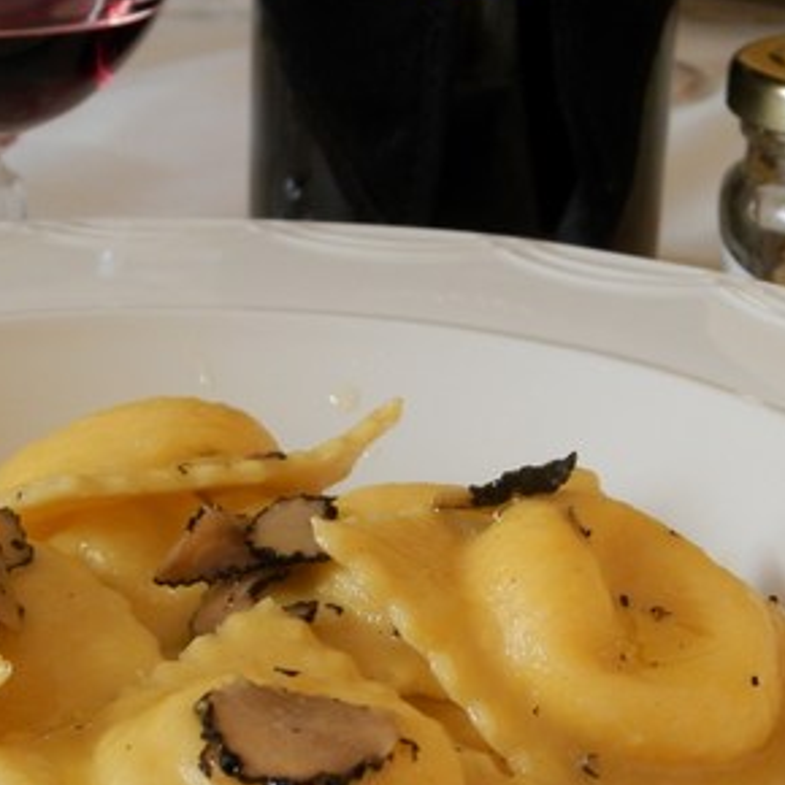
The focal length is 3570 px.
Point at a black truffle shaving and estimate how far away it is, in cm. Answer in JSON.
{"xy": [293, 737], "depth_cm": 41.1}
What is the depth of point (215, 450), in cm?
48.6
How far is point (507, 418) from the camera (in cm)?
52.0
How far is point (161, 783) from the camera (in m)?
0.418
